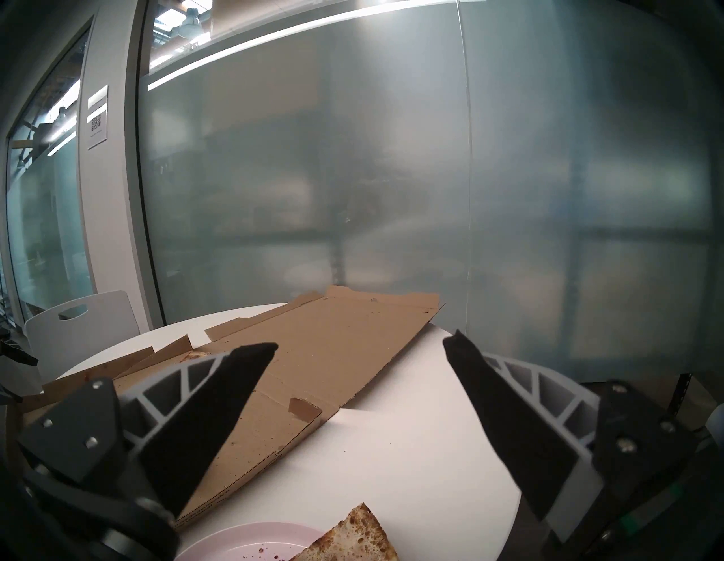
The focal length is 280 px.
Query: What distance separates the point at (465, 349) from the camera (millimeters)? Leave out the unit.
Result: 91
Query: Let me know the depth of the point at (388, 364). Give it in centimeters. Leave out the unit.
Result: 50.4
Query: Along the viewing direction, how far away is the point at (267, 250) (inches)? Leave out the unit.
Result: 39.6
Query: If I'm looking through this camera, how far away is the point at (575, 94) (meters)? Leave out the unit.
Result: 0.617
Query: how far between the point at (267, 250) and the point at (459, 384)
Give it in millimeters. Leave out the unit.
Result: 809
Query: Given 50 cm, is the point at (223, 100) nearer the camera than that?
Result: no
